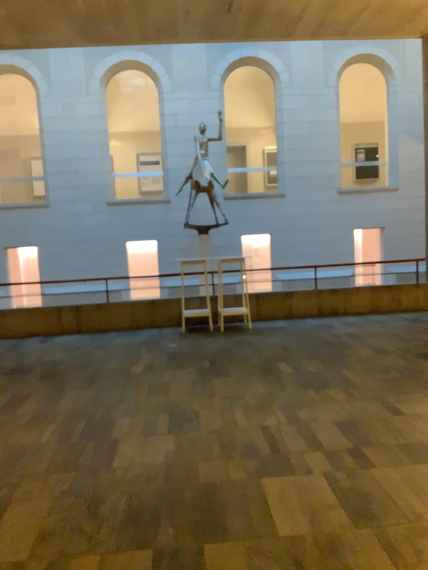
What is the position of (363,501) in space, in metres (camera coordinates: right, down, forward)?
(0.85, 1.26, 2.71)

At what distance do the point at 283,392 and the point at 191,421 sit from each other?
103 centimetres

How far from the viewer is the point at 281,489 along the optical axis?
2.85m

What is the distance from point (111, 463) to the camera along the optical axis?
329cm

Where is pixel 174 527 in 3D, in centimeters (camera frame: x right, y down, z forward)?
(-21, 133, 255)

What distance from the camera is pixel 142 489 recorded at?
9.59 feet

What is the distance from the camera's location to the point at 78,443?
143 inches

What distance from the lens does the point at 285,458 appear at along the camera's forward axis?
10.6 feet

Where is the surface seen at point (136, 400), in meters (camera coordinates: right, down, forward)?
(-0.72, 1.15, 4.49)

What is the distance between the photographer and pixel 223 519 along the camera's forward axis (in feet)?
8.55

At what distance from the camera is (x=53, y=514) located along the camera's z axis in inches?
107

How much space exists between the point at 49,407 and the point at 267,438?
2111 mm

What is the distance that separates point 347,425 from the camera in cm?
374

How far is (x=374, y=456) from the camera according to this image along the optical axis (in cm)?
323
